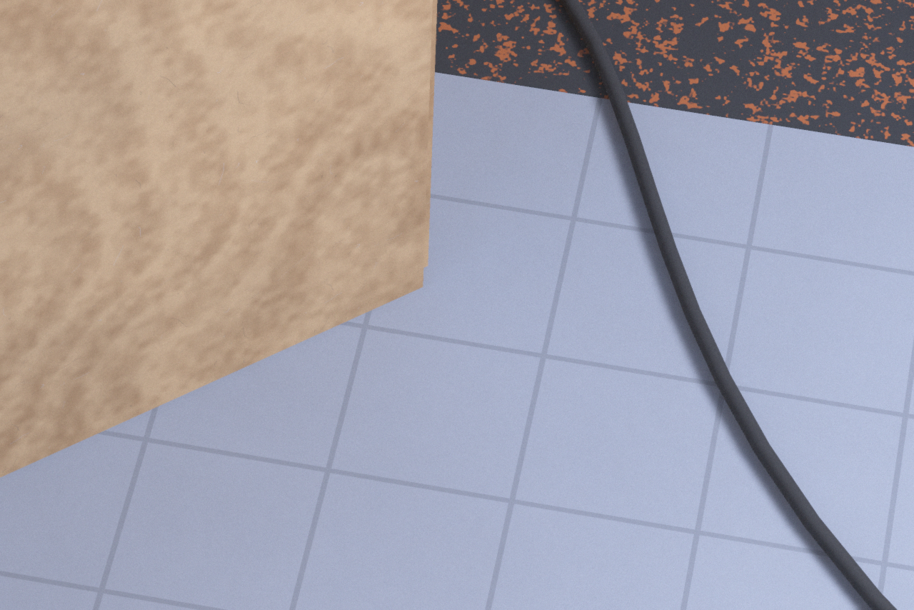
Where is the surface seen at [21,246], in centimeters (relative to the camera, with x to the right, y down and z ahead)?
(-7.5, -1.0, 66.4)

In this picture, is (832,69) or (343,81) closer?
(343,81)

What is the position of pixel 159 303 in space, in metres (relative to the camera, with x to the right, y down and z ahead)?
(-0.054, 0.000, 0.697)

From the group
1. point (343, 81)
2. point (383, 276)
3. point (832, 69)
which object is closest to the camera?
point (343, 81)

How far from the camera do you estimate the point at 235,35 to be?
0.654 meters

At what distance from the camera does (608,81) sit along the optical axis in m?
0.770

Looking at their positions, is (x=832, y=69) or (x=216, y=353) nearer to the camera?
(x=216, y=353)

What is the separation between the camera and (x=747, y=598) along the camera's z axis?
27.46 inches

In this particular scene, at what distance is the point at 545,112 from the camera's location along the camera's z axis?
769 millimetres

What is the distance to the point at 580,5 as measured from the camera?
2.568 ft

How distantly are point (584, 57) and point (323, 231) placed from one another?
93 millimetres

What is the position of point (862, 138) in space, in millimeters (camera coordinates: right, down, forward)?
(81, -33, 767)

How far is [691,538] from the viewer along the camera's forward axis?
705 mm

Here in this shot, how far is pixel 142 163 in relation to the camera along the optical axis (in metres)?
0.665

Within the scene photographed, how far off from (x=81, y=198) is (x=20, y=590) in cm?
7.7

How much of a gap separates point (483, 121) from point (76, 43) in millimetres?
150

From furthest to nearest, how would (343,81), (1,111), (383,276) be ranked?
(383,276), (343,81), (1,111)

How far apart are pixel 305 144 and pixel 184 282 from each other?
0.034 metres

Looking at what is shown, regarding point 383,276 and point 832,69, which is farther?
point 832,69

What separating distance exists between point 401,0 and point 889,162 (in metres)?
0.134

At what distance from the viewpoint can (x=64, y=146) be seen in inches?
25.62

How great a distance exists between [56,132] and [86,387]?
72 millimetres

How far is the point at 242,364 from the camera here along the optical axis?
726 millimetres
